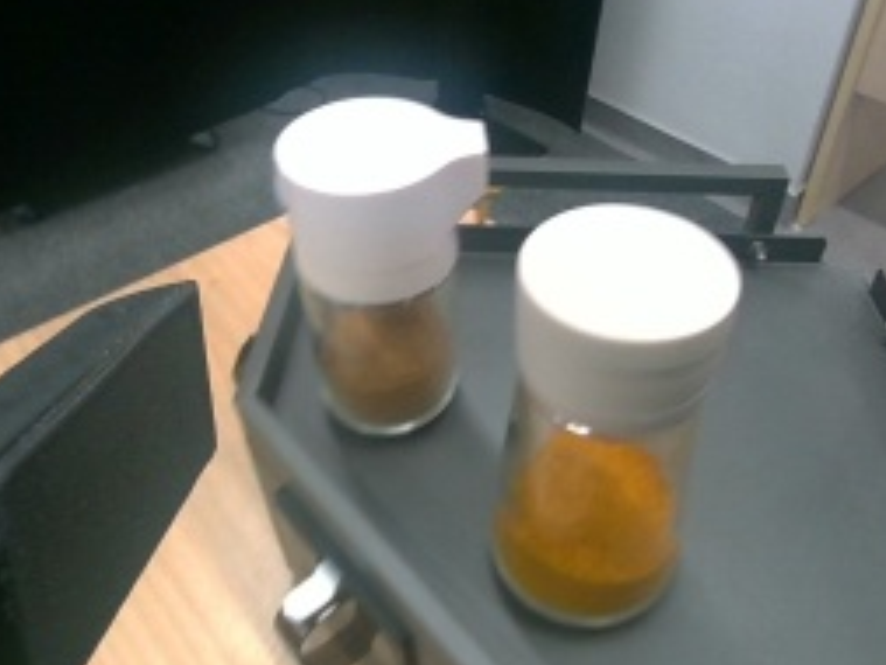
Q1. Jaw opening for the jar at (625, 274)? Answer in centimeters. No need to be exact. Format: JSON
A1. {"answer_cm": 5}

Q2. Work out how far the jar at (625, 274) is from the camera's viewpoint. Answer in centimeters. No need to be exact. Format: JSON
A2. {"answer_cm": 19}

